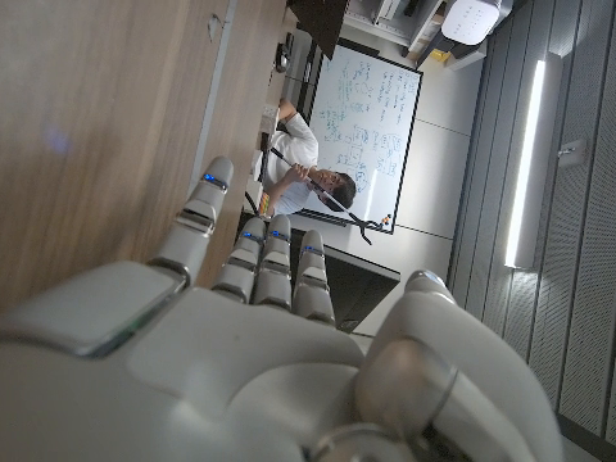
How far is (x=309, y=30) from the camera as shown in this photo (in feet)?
3.09

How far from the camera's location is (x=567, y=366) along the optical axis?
126.9 centimetres

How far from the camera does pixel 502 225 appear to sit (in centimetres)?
186.8

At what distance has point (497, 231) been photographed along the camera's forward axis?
1899 mm

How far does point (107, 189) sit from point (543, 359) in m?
1.95

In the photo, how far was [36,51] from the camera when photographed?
0.315 ft

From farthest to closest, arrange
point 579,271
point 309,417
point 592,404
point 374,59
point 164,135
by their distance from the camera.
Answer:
point 374,59, point 579,271, point 592,404, point 164,135, point 309,417

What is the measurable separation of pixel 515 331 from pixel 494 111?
1.56m

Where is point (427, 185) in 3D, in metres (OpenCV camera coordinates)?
(1.020, -0.355, 2.336)

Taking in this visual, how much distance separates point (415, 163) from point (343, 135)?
2.315 feet

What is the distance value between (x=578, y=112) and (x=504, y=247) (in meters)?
0.80

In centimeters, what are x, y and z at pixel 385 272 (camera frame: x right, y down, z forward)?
(21.9, 10.8, 77.6)

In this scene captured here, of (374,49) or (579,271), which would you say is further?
(374,49)

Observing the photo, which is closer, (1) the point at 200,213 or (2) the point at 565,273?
(1) the point at 200,213

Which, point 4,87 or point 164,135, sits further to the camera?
point 164,135

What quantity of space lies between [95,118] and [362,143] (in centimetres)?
208.2

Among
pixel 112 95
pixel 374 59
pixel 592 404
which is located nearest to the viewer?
pixel 112 95

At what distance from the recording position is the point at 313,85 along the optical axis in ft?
6.76

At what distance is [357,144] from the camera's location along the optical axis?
2069 millimetres

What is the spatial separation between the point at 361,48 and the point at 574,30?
129.1 cm

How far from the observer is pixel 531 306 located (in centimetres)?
152.3

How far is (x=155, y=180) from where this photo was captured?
0.612 ft

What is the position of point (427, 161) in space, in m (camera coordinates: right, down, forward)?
(1.021, -0.545, 2.342)
